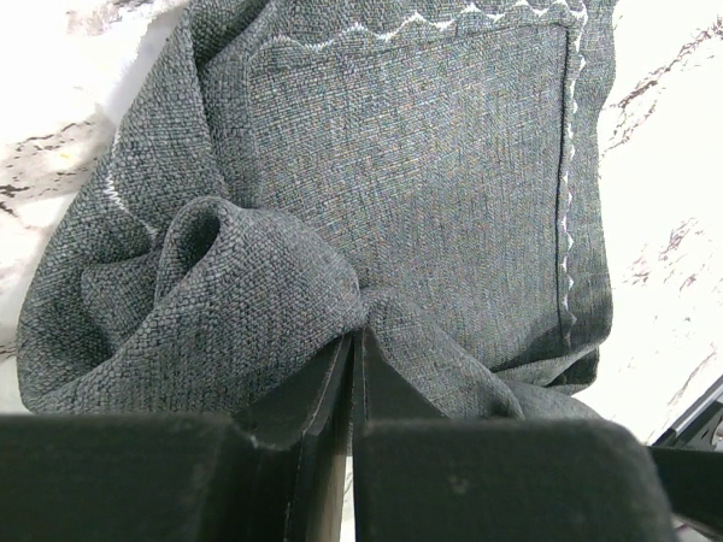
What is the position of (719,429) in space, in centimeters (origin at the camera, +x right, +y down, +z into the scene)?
(38.1, 16.8, 48.4)

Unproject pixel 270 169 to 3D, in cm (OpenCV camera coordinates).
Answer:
(-2.5, -2.8, 13.1)

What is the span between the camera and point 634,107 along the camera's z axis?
0.751ft

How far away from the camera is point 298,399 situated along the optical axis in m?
0.088

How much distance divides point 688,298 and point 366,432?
1.304ft

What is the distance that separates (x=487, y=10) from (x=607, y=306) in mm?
165

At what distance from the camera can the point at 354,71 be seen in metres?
0.138

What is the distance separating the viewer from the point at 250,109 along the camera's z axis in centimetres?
12.2

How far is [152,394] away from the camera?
106 millimetres

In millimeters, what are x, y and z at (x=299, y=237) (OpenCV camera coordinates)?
(-16, -8, 121)

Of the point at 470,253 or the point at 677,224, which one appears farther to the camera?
the point at 677,224

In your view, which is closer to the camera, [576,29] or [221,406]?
[221,406]

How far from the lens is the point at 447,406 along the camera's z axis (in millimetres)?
167

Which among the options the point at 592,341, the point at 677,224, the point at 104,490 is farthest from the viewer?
the point at 677,224

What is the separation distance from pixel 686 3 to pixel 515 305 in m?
0.172

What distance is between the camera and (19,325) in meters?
0.109

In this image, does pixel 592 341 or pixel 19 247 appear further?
pixel 592 341

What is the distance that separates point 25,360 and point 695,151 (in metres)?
0.342

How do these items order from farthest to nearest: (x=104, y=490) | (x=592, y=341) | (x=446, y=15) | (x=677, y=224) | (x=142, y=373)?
1. (x=677, y=224)
2. (x=592, y=341)
3. (x=446, y=15)
4. (x=142, y=373)
5. (x=104, y=490)

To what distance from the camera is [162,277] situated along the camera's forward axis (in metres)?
0.110

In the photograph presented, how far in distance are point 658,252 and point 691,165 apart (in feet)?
0.182

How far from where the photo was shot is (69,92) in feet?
0.340

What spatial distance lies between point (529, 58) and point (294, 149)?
0.338 feet
